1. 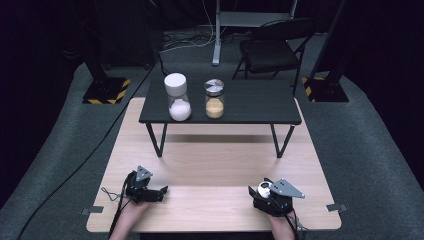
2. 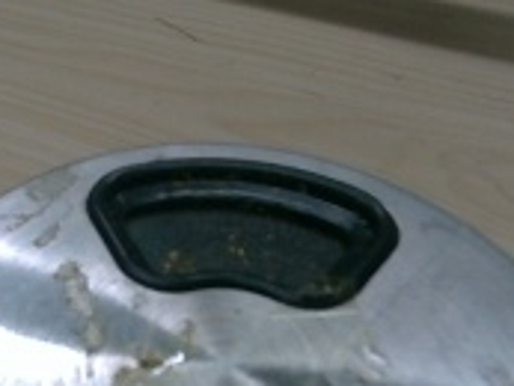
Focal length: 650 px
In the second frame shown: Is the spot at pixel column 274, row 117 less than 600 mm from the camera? yes
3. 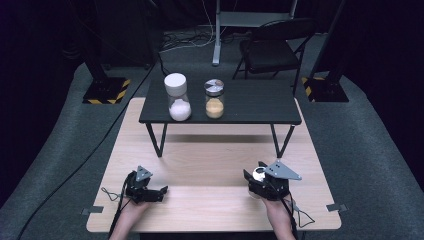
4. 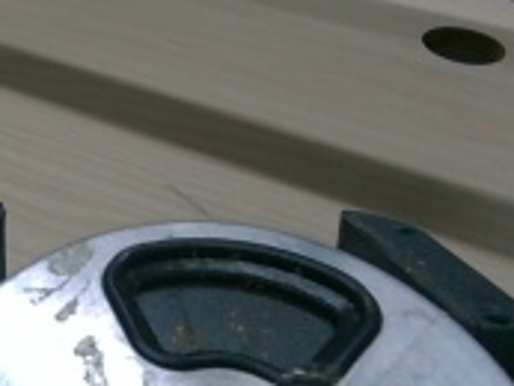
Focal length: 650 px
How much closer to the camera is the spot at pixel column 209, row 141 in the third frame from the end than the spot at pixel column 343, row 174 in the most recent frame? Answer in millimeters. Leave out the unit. 105
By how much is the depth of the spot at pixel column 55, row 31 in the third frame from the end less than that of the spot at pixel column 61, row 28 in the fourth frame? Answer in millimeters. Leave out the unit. 139
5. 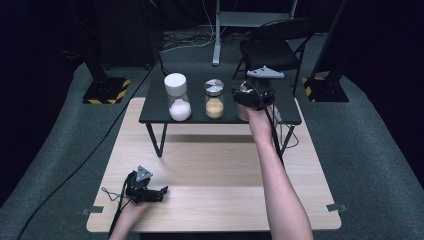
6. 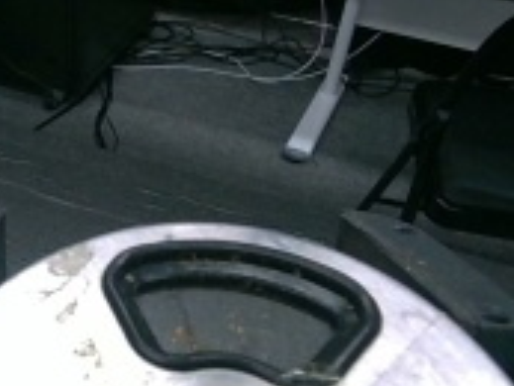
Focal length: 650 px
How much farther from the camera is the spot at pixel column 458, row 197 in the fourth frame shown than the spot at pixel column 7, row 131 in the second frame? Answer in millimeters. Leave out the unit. 109
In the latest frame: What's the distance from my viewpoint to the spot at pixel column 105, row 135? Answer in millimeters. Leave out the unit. 1765
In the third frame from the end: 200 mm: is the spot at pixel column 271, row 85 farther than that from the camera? yes
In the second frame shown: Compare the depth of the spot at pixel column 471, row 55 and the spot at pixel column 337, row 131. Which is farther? spot at pixel column 471, row 55
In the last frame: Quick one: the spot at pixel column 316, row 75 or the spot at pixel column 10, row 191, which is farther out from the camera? spot at pixel column 316, row 75
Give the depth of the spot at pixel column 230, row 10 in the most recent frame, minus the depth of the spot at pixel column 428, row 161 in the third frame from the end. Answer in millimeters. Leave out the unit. 1948
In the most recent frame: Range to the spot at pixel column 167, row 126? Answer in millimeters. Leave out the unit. 1851
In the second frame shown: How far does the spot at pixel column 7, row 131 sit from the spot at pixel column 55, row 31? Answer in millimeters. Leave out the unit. 73
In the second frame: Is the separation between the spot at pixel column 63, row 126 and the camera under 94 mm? no
